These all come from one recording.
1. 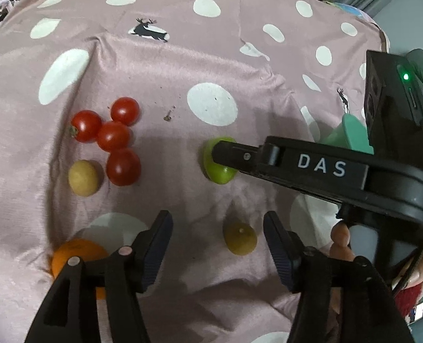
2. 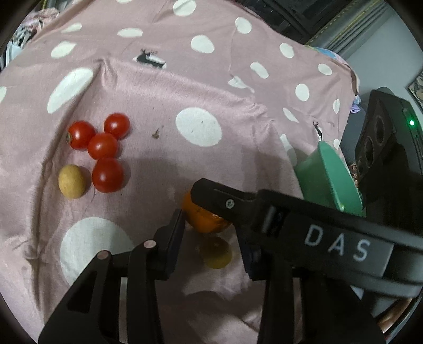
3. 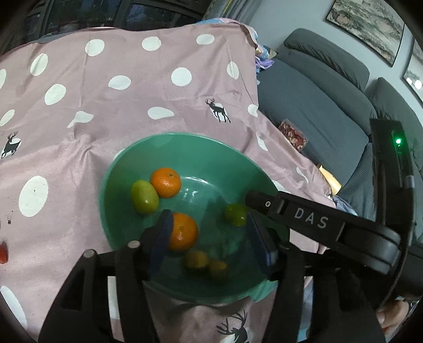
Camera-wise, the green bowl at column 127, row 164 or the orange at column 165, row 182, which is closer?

The green bowl.

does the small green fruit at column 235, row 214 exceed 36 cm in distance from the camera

No.

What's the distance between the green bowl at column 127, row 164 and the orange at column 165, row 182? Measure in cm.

Approx. 5.8 cm.

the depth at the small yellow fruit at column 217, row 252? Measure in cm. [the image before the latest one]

Approx. 11.5 cm.

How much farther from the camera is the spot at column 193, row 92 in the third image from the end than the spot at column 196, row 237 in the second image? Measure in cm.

7.3 cm.

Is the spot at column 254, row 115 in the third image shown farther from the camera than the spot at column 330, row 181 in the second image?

Yes.

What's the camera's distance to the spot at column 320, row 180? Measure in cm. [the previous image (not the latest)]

Approx. 17.2 cm.

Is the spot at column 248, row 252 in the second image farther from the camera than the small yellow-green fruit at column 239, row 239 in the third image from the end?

No.

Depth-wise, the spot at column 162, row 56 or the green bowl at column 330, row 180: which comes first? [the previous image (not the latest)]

The green bowl at column 330, row 180.

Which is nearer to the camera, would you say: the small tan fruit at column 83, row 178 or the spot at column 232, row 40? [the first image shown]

The small tan fruit at column 83, row 178.

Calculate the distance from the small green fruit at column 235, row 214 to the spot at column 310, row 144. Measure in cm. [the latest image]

Approx. 49.4 cm.

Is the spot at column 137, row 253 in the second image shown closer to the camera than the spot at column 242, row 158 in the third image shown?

Yes.

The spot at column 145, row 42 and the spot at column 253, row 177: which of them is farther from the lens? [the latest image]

The spot at column 145, row 42.

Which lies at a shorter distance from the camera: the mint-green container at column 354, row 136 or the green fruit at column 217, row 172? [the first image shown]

The green fruit.

